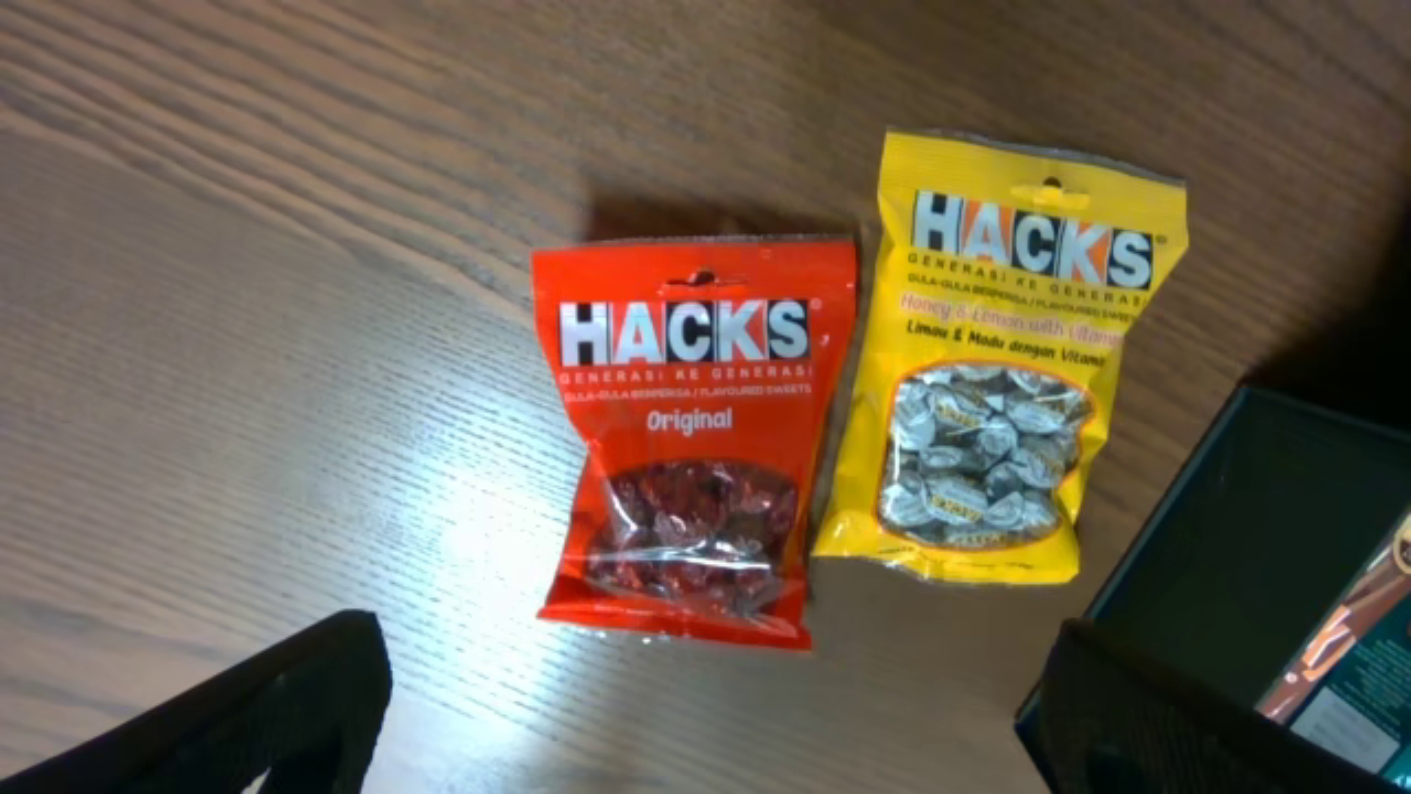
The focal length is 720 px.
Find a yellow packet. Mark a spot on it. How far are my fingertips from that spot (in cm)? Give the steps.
Where the fingertips would meet: pixel (703, 651), depth: about 9.5 cm
Yellow packet: pixel (1030, 252), depth: about 25.4 cm
Forward = object depth - fingertip depth = 25.4 - 9.5 = 15.9 cm
Right of the fingertips: about 11.5 cm
Down from the fingertips: about -8.5 cm
Straight-line distance = sqrt(forward^2 + right^2 + down^2) = sqrt(15.9^2 + 11.5^2 + (-8.5)^2) = 21.4 cm
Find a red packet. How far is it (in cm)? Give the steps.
Position in the image: (693, 329)
Edges: (695, 241), (695, 636)
Apparent size = 636 - 241 = 395 px
True size: about 15.1 cm
Distance = focal length * true size / apparent size = 720 * 15.1 / 395 = 27.5 cm
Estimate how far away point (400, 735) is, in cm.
32.6
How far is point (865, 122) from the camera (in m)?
0.26
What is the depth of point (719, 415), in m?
0.26
